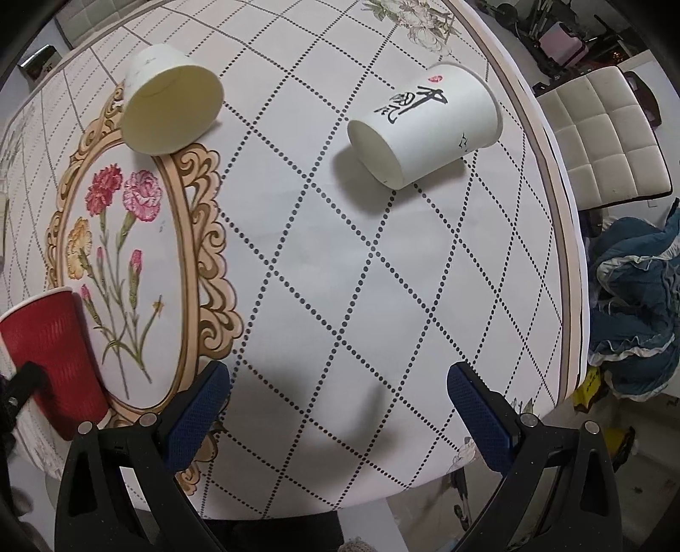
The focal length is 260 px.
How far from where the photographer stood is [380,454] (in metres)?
0.18

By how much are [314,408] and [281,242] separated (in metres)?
0.12

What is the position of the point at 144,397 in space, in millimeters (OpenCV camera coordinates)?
(-155, 88, 154)

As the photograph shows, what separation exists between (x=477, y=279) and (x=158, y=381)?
0.857 ft

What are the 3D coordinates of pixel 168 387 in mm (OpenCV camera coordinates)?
(-128, 75, 157)

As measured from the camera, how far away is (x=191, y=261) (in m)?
0.16

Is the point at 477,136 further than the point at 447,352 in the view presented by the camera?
No

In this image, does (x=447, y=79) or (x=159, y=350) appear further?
(x=159, y=350)

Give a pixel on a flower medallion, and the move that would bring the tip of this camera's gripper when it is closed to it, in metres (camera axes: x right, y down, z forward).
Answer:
(127, 254), offset (-0.160, -0.062, 0.020)

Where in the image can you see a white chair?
(603, 140)

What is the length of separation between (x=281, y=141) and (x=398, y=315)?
150 mm

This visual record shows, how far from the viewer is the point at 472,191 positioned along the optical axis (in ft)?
0.61

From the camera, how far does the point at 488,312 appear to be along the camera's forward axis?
7.48 inches

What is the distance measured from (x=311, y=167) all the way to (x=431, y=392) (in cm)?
19.0

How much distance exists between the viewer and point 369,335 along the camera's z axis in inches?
6.94

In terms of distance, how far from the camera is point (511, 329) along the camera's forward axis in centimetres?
19.5

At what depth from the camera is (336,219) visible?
0.559 feet

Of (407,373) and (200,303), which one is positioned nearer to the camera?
(200,303)

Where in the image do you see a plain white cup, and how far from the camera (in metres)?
(170,106), 0.109 metres

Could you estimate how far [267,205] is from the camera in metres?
0.16

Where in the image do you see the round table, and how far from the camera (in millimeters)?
[340,254], 172 millimeters
